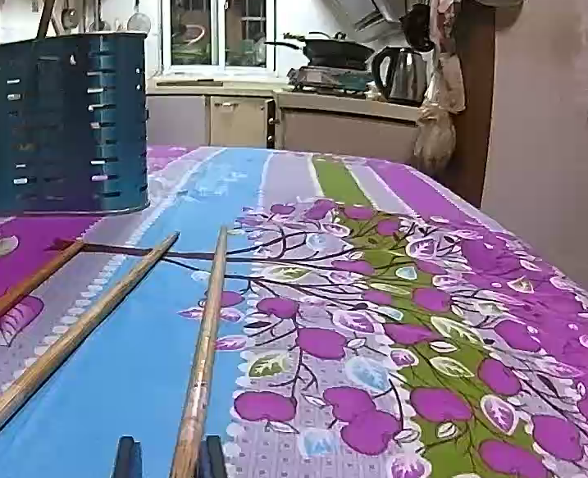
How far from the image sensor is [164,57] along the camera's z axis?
328.3cm

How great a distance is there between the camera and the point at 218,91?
2.809m

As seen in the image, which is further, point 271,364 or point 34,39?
point 34,39

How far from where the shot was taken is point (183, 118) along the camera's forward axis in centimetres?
290.5

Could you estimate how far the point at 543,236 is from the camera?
1403 millimetres

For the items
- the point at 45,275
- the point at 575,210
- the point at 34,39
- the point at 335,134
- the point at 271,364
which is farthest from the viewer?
the point at 335,134

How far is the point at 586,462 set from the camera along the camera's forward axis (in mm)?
139

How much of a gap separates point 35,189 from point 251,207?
170mm

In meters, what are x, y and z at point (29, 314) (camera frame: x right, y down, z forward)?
(-0.117, 0.032, 0.200)

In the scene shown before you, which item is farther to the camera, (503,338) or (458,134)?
(458,134)

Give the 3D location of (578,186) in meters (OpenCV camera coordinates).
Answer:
(0.864, -0.187, 1.338)

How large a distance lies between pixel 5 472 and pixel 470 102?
1.484 metres

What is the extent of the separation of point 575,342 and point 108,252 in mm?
264

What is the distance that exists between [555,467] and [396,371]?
0.232 feet

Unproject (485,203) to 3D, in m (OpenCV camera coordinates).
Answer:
(0.554, -0.115, 1.375)

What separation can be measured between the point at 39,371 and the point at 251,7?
11.431 ft

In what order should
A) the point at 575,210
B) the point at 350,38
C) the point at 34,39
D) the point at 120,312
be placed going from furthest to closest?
the point at 350,38 > the point at 575,210 > the point at 34,39 > the point at 120,312

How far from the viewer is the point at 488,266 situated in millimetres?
317

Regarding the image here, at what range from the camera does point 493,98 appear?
1.288 meters

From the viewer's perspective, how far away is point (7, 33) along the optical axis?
83.04 inches

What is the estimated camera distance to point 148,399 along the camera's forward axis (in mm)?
152

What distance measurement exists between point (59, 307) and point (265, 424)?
119 mm

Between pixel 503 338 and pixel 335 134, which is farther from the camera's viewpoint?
pixel 335 134
